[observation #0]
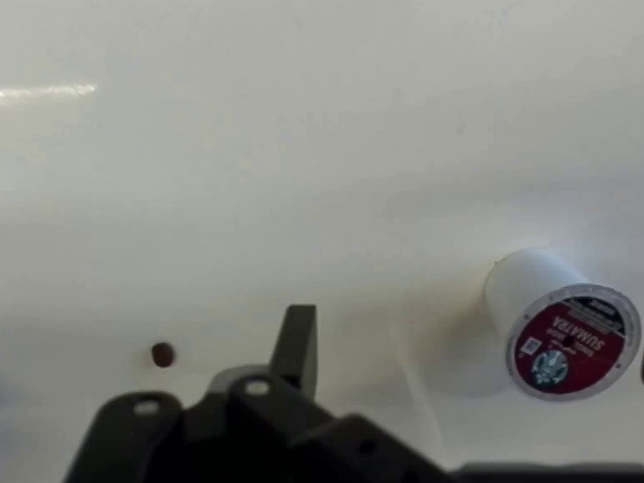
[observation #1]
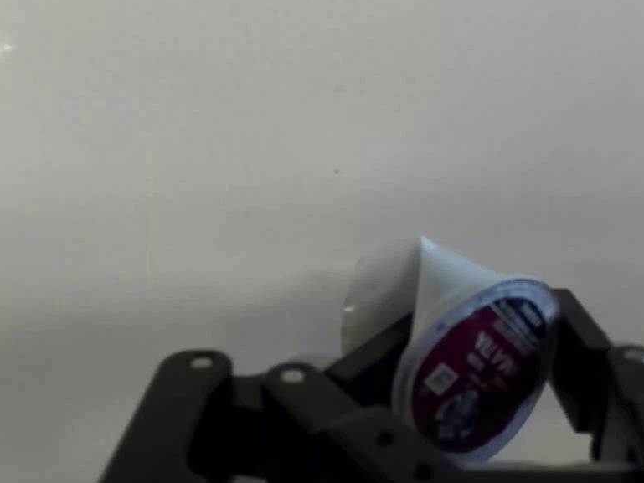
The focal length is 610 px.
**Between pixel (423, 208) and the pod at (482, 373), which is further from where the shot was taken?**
Of the pair the pod at (482, 373) and pixel (423, 208), the one farther out is pixel (423, 208).

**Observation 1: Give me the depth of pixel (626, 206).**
From the look of it, pixel (626, 206) is 0.221 m from the camera.

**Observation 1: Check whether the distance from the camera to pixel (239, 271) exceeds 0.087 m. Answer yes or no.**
yes

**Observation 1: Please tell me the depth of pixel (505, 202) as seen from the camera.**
From the look of it, pixel (505, 202) is 0.215 m from the camera.

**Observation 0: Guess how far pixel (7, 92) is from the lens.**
Looking through the camera, pixel (7, 92) is about 0.209 m away.

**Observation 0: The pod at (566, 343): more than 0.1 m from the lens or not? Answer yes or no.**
yes

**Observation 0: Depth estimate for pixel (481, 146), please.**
Relative to the camera, pixel (481, 146) sits at a depth of 0.225 m.

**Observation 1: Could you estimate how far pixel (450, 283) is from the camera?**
The z-distance from the camera to pixel (450, 283) is 0.144 m.

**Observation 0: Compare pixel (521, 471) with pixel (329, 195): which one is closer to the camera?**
Between pixel (521, 471) and pixel (329, 195), the lens is nearest to pixel (521, 471).

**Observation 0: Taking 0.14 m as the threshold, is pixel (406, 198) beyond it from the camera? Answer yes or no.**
yes

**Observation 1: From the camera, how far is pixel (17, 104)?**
In camera coordinates, pixel (17, 104) has a depth of 0.186 m.

